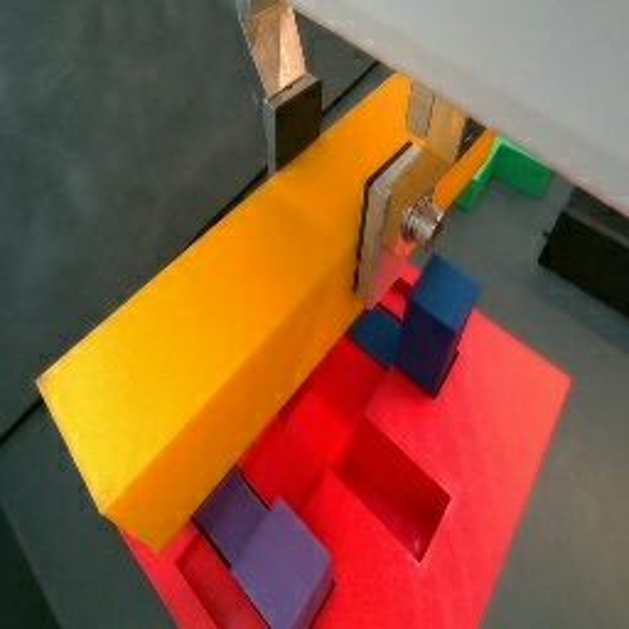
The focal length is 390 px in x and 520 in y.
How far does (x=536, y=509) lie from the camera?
260 millimetres

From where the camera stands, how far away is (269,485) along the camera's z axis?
23.5 centimetres

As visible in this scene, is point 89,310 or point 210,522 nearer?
point 210,522

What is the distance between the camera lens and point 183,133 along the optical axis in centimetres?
37.9

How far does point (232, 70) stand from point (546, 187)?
1.126 ft

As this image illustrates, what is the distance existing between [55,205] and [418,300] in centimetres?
30.3

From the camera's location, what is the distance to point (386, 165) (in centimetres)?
11.1

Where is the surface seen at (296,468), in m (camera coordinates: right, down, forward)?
(-0.007, 0.070, 0.239)

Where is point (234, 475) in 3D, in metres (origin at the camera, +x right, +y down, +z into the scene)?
(-0.043, 0.070, 0.227)

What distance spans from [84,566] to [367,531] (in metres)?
0.20

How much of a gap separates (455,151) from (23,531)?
1.102ft

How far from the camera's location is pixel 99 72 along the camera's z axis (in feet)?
1.11

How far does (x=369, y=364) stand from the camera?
0.880ft

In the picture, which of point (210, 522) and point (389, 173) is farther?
point (210, 522)

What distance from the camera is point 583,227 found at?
1.018ft

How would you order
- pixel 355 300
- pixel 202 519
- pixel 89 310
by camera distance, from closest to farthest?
pixel 355 300 → pixel 202 519 → pixel 89 310

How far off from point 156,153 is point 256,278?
0.30 metres

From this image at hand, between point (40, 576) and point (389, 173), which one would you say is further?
point (40, 576)

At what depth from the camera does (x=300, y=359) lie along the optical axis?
0.420 feet

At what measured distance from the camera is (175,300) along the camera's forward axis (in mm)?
109

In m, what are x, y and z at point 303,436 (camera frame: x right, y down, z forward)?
(-0.002, 0.057, 0.248)

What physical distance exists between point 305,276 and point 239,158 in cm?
32.6

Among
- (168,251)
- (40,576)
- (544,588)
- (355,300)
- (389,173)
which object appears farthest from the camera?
(168,251)
